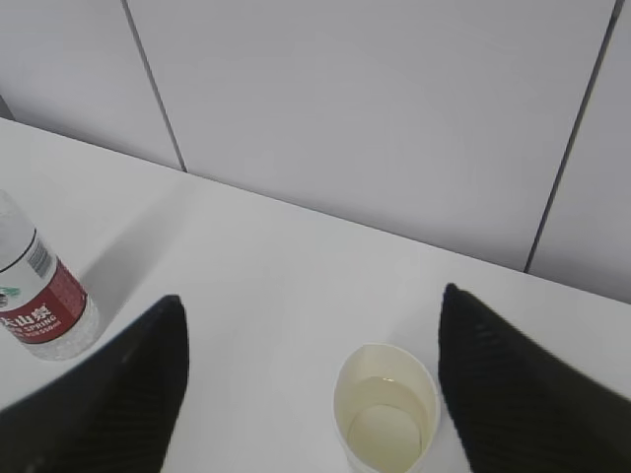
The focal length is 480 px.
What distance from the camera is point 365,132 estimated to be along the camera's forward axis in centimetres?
43.7

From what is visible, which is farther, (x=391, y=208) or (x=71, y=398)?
(x=391, y=208)

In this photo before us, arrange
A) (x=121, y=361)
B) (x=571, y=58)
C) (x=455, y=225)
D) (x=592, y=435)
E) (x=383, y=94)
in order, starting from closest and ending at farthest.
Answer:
(x=592, y=435) → (x=121, y=361) → (x=571, y=58) → (x=383, y=94) → (x=455, y=225)

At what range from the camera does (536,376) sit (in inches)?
3.11

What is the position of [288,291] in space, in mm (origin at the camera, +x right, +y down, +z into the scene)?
(-28, 70, 463)

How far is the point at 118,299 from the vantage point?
47.9cm

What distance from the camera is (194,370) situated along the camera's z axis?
1.369ft

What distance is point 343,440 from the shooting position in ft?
0.917

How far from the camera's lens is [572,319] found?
0.414 metres

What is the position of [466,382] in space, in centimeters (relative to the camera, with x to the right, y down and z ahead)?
(3.2, 3.5, 10.4)

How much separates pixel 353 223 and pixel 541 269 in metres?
0.187

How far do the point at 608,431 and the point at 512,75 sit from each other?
1.052 ft

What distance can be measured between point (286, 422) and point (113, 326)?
0.193 metres

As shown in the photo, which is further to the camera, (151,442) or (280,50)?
(280,50)

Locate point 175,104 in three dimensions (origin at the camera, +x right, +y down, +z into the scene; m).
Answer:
(-0.157, -0.125, 0.534)

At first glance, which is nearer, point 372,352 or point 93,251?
point 372,352

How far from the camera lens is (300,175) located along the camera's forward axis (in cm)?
52.0

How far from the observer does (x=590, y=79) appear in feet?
1.053

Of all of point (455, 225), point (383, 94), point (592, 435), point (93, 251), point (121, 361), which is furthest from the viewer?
point (93, 251)

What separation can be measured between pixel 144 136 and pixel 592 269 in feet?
1.678

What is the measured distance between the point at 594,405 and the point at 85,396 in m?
0.077

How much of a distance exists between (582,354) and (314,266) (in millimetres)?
241

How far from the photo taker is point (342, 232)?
1.668 ft
